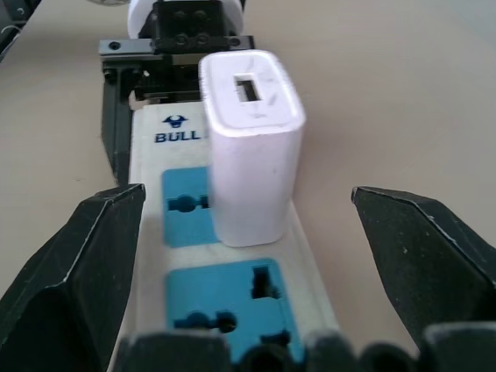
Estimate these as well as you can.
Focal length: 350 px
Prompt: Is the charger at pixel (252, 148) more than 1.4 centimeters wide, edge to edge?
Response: yes

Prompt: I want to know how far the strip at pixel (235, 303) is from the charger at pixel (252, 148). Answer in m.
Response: approx 0.045 meters

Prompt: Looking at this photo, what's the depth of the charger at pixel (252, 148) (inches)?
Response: 3.7 inches from the camera.

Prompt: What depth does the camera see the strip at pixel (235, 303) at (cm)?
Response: About 10.0 centimeters.

